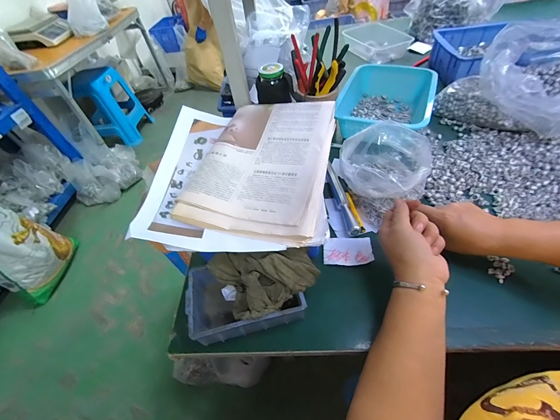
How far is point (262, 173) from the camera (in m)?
0.392
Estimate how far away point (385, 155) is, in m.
0.410
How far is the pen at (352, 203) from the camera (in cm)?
47.0
